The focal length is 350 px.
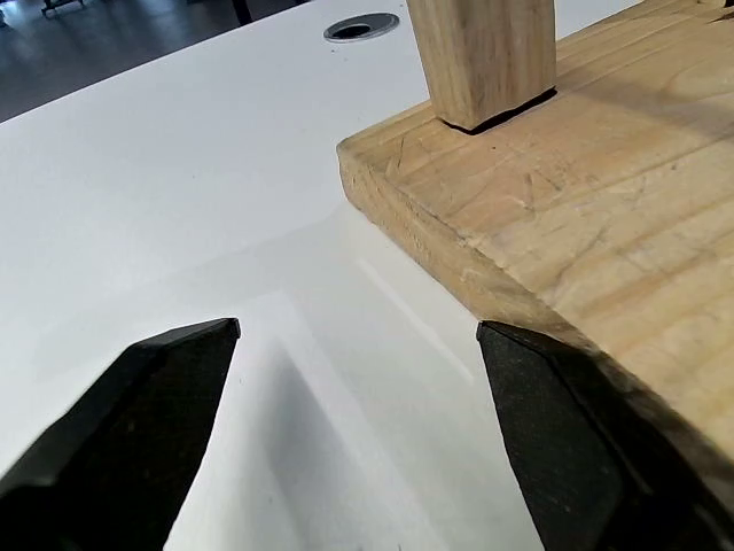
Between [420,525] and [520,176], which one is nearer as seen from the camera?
[420,525]

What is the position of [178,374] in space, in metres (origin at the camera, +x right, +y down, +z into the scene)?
(-0.039, 0.015, 0.072)

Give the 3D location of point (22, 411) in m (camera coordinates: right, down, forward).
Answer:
(-0.127, 0.041, 0.127)

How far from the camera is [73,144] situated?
253 millimetres

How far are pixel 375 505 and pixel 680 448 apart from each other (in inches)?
2.78

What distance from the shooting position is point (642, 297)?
0.084m

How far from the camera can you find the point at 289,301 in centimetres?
14.1

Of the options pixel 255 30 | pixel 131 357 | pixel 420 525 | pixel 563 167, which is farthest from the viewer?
pixel 255 30

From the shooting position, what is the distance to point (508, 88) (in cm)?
13.3

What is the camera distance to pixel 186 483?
0.075 m

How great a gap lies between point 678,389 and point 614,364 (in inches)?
0.47

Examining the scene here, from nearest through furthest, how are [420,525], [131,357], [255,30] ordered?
1. [131,357]
2. [420,525]
3. [255,30]

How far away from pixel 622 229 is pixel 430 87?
0.093 meters

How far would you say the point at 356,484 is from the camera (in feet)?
0.324

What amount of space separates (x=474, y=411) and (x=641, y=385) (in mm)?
43

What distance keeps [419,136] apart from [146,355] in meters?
0.121

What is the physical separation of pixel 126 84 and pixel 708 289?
1.342 feet

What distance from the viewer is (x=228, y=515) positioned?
0.322 ft

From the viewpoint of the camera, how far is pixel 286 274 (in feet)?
0.494

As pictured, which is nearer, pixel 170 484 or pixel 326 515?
pixel 170 484

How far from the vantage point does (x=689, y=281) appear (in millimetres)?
84

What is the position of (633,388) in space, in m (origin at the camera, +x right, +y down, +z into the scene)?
(0.058, 0.019, 0.075)

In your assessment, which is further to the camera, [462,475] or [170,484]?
[462,475]
